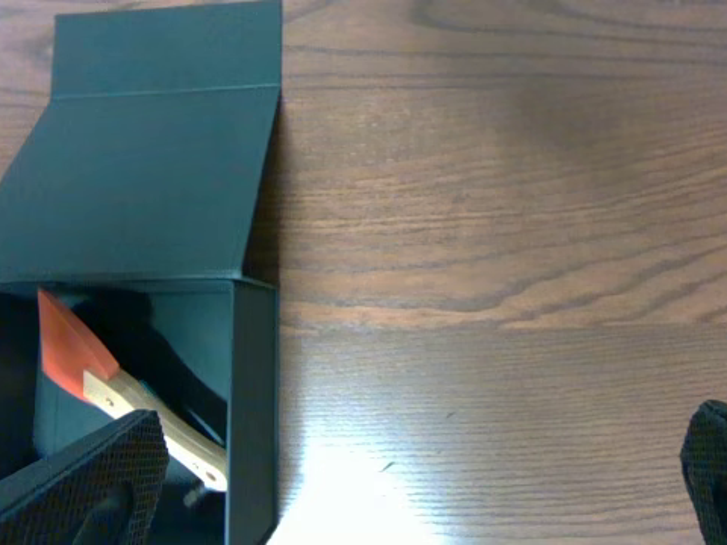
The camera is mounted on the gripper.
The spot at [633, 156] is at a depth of 363 mm.
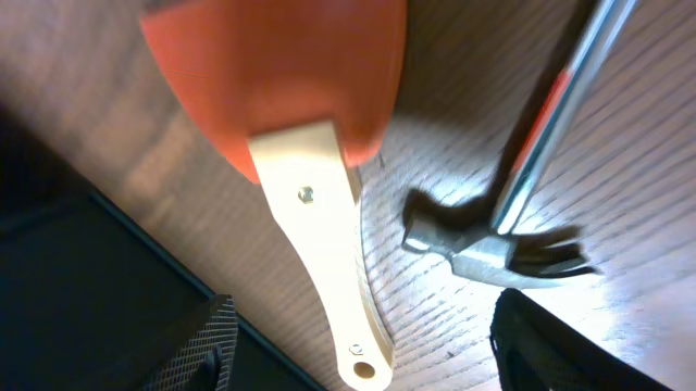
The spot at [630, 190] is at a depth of 120 mm.
